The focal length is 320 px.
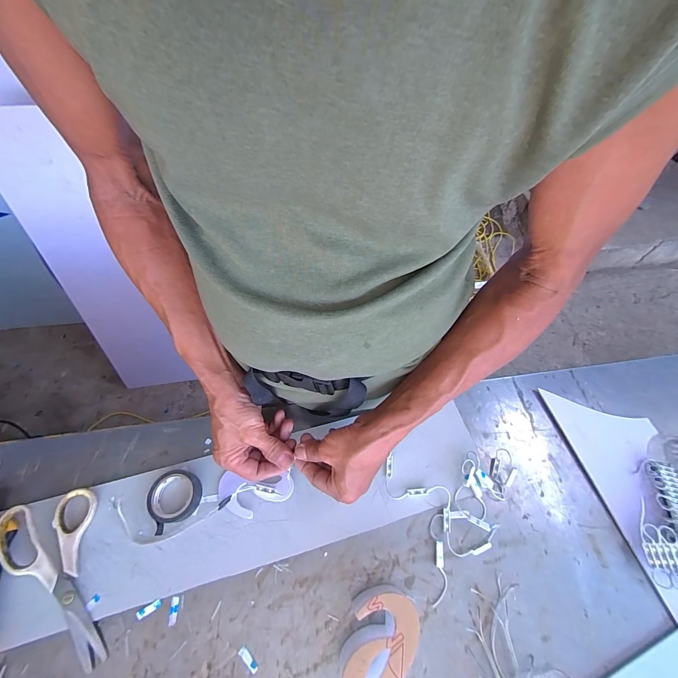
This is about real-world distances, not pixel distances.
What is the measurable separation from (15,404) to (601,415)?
5.761 ft

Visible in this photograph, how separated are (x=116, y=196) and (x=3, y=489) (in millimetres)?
390

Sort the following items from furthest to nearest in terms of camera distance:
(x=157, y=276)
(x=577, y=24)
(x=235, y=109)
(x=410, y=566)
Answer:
(x=410, y=566) → (x=157, y=276) → (x=235, y=109) → (x=577, y=24)

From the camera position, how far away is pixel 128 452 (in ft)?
1.40

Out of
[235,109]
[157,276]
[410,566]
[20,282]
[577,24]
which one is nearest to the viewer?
[577,24]

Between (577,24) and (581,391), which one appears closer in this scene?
(577,24)

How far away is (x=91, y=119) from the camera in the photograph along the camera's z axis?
0.24 m

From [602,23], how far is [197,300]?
0.37m

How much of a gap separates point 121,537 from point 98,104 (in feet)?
1.43

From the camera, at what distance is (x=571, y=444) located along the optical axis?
45.2cm

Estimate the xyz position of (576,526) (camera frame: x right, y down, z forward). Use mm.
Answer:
(302, 239, 404)

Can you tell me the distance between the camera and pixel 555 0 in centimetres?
12.8

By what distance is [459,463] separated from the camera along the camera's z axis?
16.93 inches

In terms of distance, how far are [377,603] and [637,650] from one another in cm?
29.7

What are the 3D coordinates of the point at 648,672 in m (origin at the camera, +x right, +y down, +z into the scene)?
(0.331, 0.356, 0.339)

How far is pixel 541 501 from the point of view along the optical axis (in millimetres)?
417

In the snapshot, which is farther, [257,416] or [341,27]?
[257,416]

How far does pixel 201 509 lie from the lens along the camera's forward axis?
0.39m

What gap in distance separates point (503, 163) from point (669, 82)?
0.07 m

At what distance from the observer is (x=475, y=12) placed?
5.07 inches

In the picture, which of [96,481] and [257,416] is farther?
[96,481]

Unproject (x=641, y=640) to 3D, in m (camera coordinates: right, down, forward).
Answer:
(0.338, 0.336, 0.354)

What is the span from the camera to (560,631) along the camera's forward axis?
355mm
